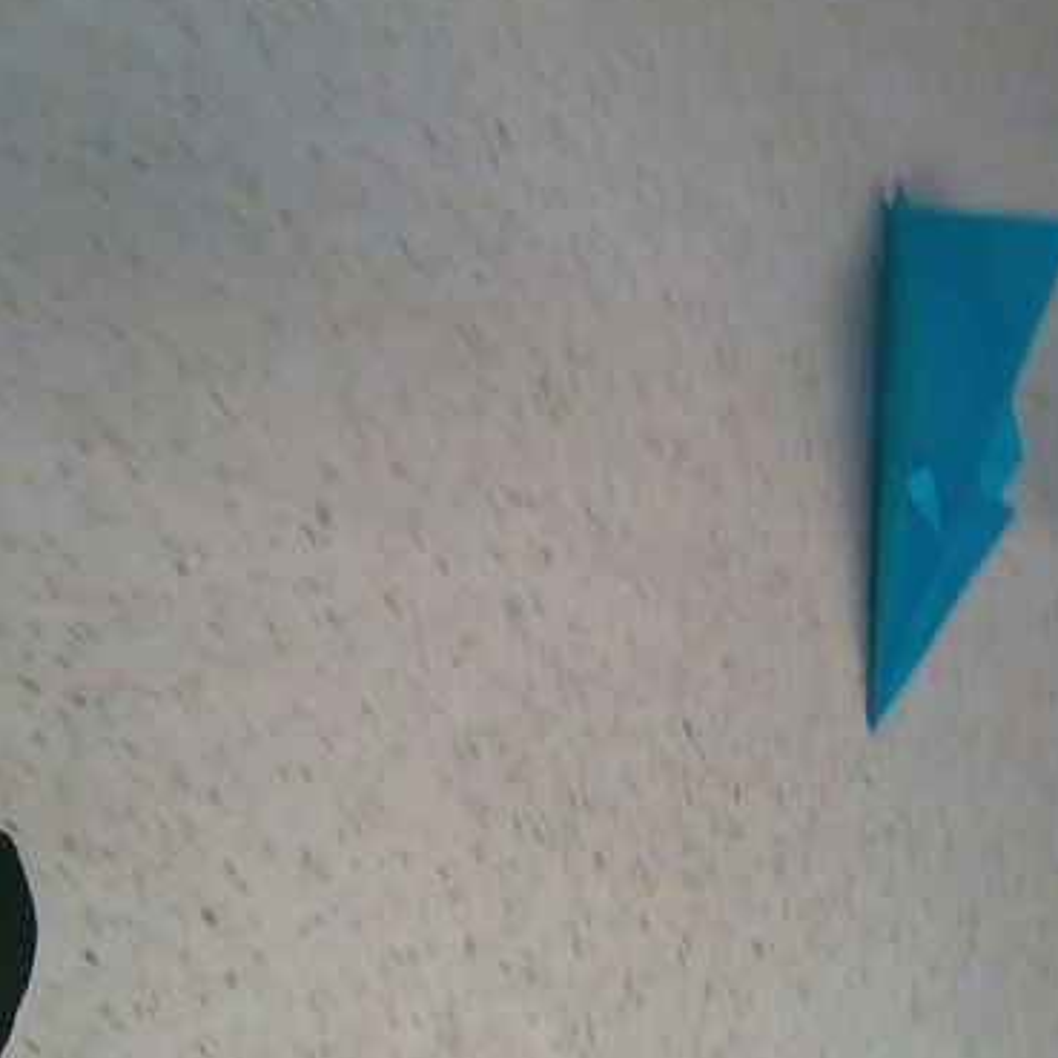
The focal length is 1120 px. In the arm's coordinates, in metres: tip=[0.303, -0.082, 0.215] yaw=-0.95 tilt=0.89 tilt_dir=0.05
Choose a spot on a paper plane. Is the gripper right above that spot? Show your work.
Paper plane: at (939, 431)
Spot straight below the gripper: (84, 799)
Offset right in the picture ≈ 0.271 m
Offset up in the picture ≈ 0.126 m
Picture right, in the arm's axes = (cos(yaw), sin(yaw)) = (cos(-0.95), sin(-0.95)) = (0.582, -0.813)
Picture up, in the arm's axes = (-sin(yaw), cos(yaw)) = (0.813, 0.582)
Move = offset right · picture right + offset up · picture up = 0.271 · (0.582, -0.813) + 0.126 · (0.813, 0.582) = (0.260, -0.147) m
New position = tip + move = (0.303, -0.082) + (0.260, -0.147) = (0.563, -0.229) m
Distance to move = √(0.260² + (-0.147)²) = 0.299 m
Lined up (within 0.02 m)? 0.299 ≥ 0.02, so no
